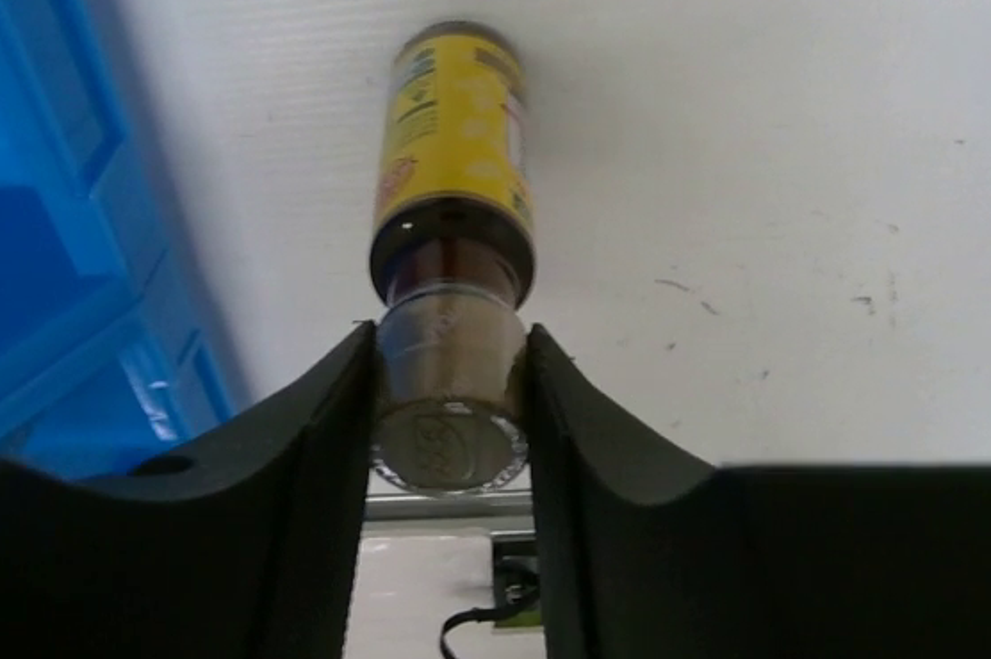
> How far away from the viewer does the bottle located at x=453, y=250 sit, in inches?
5.6 in
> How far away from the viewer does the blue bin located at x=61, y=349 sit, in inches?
7.9 in
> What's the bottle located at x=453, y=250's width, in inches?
1.4 in
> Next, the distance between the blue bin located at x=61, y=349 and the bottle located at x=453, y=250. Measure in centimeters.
13.3 cm
